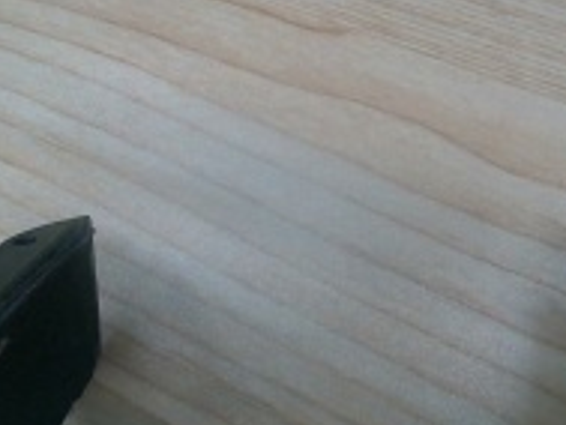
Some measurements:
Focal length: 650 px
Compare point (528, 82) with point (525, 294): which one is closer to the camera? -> Point (525, 294).
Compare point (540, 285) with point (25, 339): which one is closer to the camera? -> Point (25, 339).
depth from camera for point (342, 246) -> 122 mm.
